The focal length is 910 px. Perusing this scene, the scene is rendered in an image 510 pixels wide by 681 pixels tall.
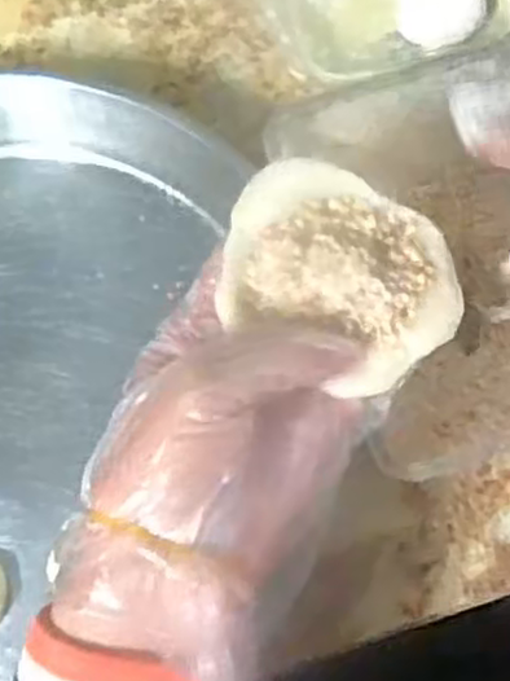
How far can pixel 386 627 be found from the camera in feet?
1.417

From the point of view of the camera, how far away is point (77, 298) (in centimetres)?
49.6

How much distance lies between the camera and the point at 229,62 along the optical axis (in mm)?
525

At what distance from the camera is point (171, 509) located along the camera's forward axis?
0.902 feet

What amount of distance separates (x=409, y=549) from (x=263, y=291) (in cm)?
18.3

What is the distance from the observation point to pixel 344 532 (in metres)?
0.448

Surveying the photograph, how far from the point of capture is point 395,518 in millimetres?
445

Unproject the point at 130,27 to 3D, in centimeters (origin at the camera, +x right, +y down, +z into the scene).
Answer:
(-7.3, -18.6, 54.2)

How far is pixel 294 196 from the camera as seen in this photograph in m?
0.326

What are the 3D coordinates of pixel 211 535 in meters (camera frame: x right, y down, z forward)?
(-0.012, 0.058, 0.278)

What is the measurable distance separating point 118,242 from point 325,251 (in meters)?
0.211

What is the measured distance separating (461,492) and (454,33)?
0.249m

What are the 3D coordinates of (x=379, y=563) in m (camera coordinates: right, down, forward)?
(0.062, 0.108, 0.441)

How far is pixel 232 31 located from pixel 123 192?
118 millimetres

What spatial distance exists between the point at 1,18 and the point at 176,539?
39.3 cm

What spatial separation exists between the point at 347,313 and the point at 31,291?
0.797 ft

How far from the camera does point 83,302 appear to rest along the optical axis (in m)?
0.495

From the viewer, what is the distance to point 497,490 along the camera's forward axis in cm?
44.5
